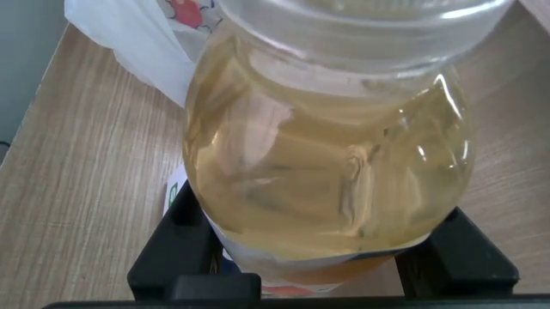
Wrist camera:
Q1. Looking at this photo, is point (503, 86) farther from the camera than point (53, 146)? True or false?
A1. true

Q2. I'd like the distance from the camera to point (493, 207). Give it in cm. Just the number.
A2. 35

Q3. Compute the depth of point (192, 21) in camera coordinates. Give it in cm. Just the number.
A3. 35

